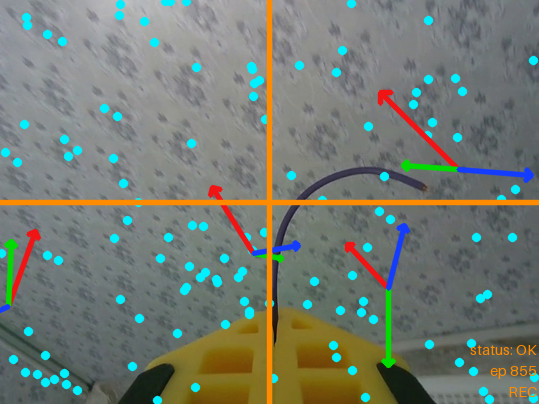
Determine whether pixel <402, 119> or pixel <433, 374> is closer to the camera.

Pixel <402, 119>, by the look of it.

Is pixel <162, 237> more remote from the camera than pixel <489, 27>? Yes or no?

yes

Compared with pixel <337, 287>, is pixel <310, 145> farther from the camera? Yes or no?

no

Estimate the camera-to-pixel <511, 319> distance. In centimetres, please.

I'd estimate 54.7 cm.

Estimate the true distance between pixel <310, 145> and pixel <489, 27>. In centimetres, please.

The distance is about 21.3 cm.

